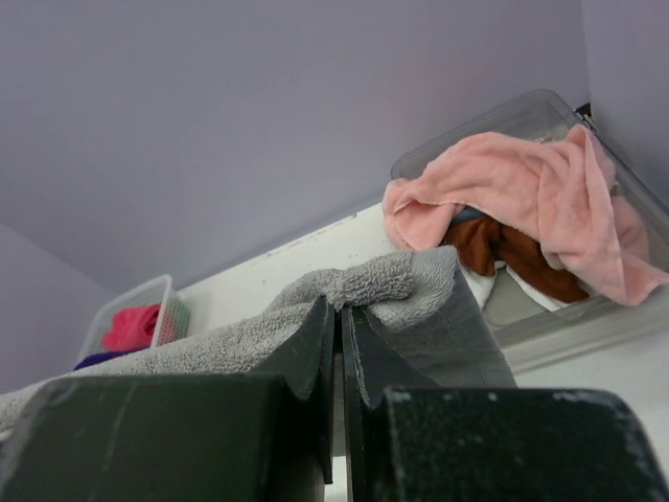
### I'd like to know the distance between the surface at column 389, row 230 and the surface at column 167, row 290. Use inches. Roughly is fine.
21 inches

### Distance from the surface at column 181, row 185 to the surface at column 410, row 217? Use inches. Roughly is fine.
19 inches

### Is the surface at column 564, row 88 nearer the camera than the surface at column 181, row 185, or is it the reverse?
the surface at column 564, row 88

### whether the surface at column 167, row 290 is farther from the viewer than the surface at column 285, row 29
yes

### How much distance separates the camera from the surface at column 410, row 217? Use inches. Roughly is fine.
25 inches

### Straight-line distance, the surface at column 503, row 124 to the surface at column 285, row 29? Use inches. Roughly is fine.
16 inches

